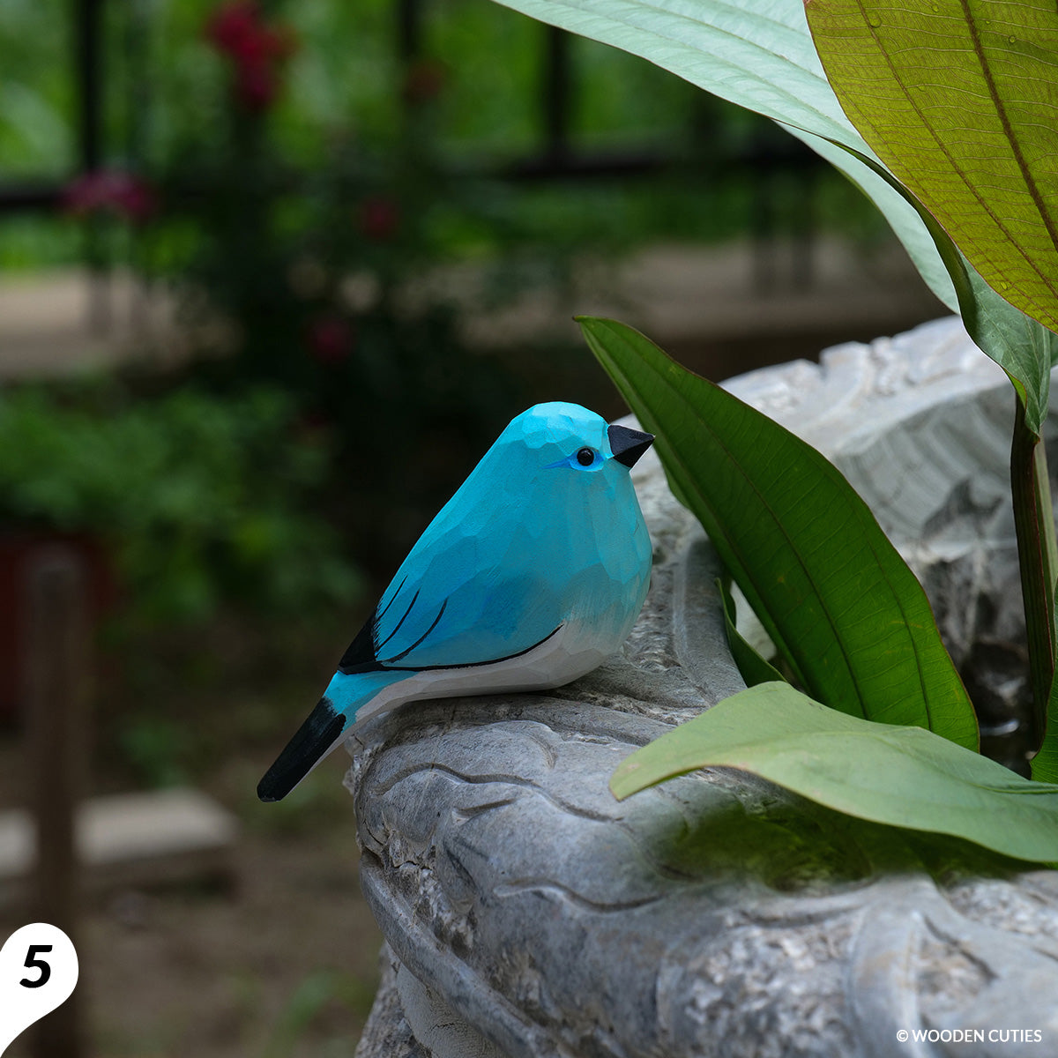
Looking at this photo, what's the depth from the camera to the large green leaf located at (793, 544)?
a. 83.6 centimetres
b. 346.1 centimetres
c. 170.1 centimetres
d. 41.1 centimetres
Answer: d
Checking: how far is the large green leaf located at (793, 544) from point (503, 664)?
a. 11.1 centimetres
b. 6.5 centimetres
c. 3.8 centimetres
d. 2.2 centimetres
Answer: b
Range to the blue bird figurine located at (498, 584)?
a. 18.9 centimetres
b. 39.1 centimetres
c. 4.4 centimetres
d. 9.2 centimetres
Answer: b
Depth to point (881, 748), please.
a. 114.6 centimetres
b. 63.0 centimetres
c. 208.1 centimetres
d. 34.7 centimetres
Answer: d
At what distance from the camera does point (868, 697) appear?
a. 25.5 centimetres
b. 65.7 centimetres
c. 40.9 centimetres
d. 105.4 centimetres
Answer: c
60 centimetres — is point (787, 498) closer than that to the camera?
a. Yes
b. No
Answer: a
